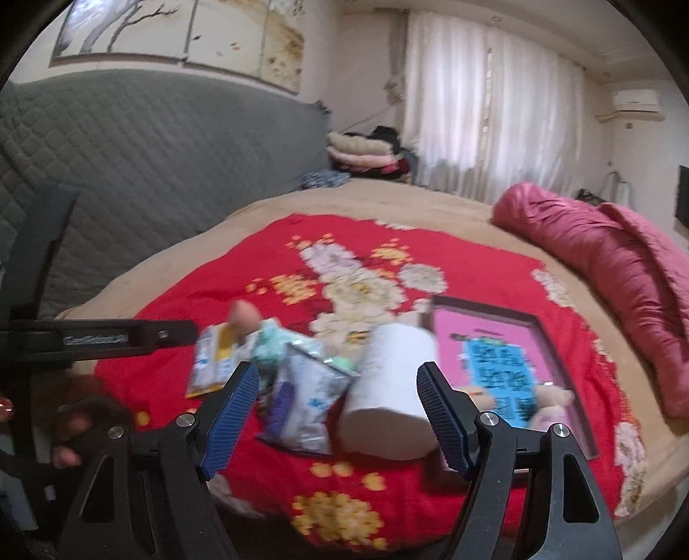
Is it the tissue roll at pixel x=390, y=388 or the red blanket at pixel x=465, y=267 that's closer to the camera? That's the tissue roll.
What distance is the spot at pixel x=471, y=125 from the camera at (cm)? That's 214.8 cm.
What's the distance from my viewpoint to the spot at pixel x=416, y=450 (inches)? It's 8.3 in away.
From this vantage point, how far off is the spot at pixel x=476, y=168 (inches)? Roughly 93.0 in from the viewpoint.
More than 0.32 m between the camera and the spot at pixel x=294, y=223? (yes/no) Yes.
